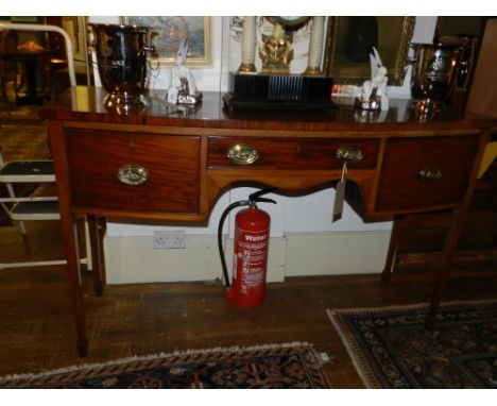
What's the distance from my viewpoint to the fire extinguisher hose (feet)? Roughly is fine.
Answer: Close to 10 feet.
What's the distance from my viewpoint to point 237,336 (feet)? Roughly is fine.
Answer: Close to 9 feet.
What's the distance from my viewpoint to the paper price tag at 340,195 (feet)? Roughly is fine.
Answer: Close to 8 feet.
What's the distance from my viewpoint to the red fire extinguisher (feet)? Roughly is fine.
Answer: Close to 9 feet.
